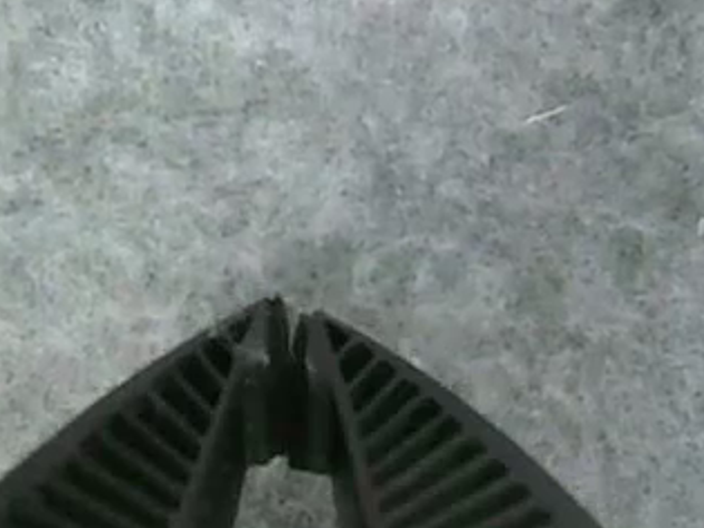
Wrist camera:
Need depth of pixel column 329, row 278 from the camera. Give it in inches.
approximately 5.9 in
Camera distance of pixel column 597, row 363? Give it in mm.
approximately 155 mm
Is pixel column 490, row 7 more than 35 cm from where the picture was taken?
no
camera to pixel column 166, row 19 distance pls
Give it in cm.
approximately 14.6 cm
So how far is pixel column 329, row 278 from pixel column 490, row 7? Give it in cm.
approximately 4.9 cm
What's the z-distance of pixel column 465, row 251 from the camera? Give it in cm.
approximately 15.2 cm
